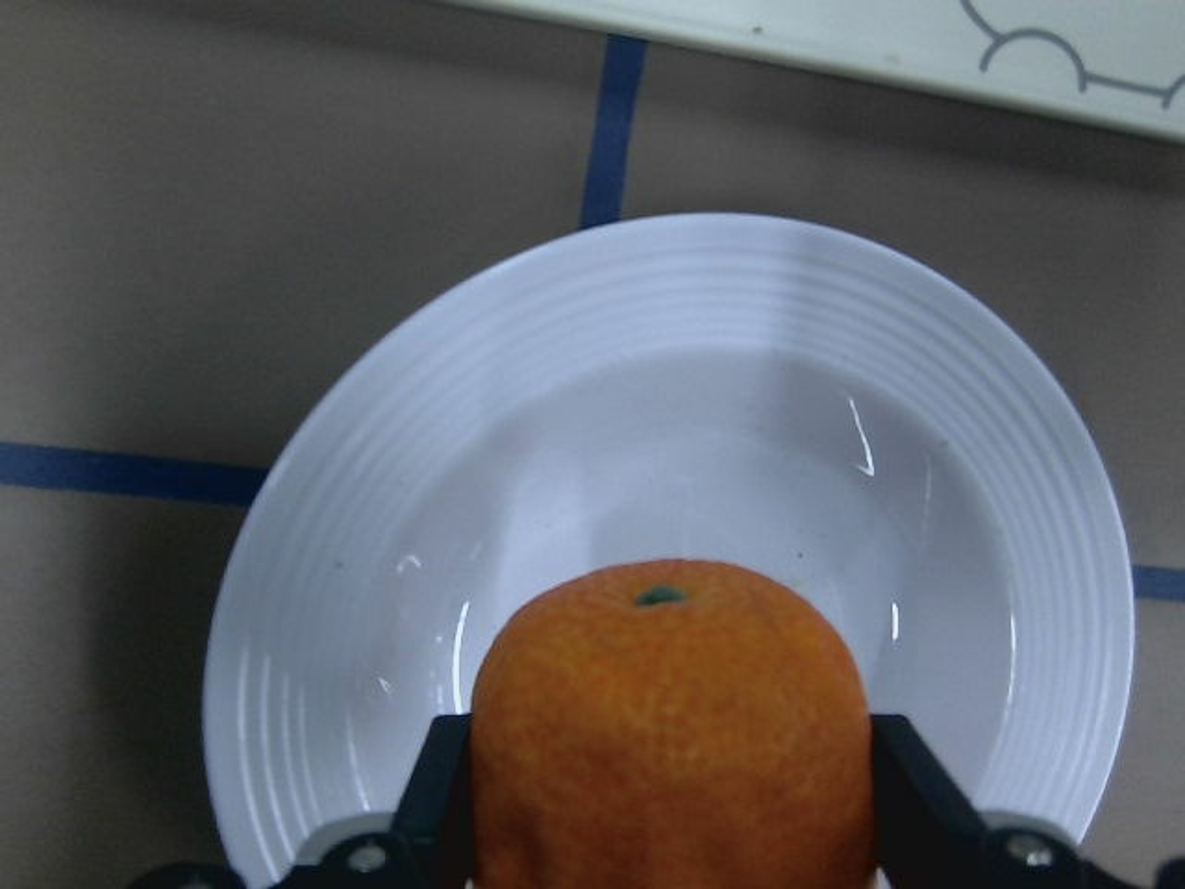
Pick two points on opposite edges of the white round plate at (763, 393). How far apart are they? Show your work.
Physical span ≈ 20.8 cm
Edge pixels: (228, 565), (1117, 511)
Span in pixels = √((1117 - 228)² + (565 - 511)²) = 891 px
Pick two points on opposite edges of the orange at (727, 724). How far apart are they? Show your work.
Physical span ≈ 6.6 cm
Edge pixels: (473, 724), (869, 724)
Span in pixels = 869 - 473 = 396 px
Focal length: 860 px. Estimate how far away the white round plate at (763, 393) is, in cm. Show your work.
Distance = focal length · physical span / span in pixels = 860 · 20.8 / 891 = 20.1 cm
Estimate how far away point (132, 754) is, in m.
0.214
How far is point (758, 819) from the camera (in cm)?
12.7
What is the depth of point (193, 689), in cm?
21.4
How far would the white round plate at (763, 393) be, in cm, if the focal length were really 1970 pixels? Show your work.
Distance = focal length · physical span / span in pixels = 1970 · 20.8 / 891 = 46.0 cm
